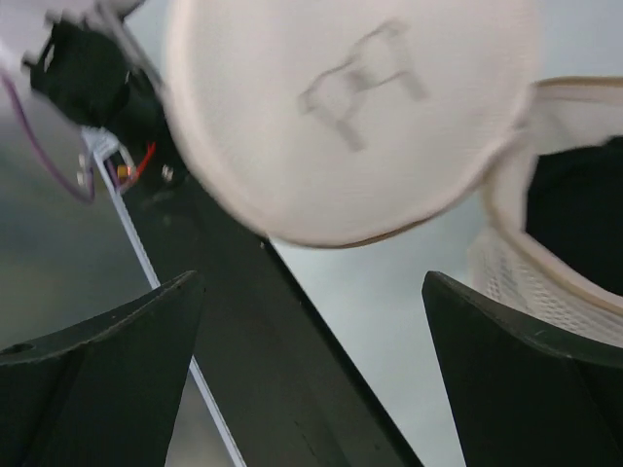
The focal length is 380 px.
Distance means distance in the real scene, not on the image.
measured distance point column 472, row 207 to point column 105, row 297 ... 42 cm
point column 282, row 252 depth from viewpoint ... 39 cm
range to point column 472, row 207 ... 33 cm
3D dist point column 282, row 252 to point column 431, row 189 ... 23 cm
